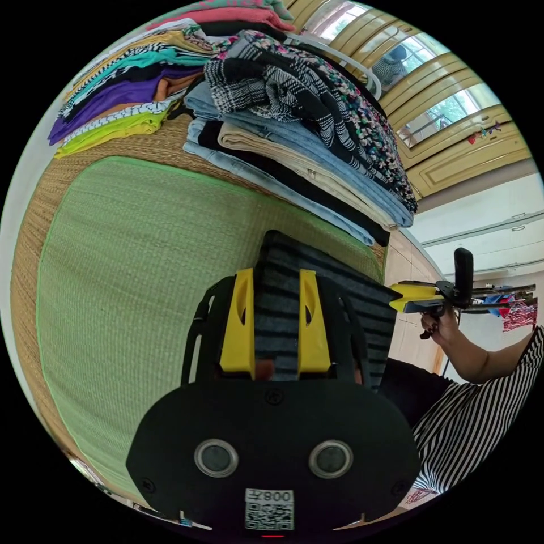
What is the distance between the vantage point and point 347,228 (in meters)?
0.266

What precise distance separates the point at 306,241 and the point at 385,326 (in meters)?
0.214

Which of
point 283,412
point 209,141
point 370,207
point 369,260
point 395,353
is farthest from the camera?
point 395,353

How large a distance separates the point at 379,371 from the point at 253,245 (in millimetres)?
325

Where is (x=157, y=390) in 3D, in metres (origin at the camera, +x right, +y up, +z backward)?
(-0.166, -0.158, -0.151)

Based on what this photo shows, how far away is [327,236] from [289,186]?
104 millimetres

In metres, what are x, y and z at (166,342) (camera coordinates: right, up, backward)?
(-0.141, -0.083, -0.167)

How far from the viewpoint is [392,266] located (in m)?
1.270

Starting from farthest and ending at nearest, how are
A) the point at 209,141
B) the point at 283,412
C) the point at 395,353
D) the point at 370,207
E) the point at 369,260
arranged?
the point at 395,353
the point at 369,260
the point at 370,207
the point at 209,141
the point at 283,412

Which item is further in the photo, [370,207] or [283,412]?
[370,207]

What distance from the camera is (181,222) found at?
0.187m

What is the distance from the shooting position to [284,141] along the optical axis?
0.450 ft

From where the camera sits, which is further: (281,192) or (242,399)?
(281,192)

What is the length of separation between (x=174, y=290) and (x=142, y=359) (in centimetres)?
11.0

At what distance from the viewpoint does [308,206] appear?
9.60 inches

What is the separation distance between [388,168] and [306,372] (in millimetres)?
252

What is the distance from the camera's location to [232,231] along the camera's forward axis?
0.687 ft

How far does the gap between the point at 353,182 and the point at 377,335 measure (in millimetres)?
252

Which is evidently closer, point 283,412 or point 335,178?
point 283,412

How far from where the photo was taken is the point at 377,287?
0.235 metres

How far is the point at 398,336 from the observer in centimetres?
128.7

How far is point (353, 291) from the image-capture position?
23.1 centimetres

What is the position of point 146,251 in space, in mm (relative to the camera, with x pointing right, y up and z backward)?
(-170, 35, -167)
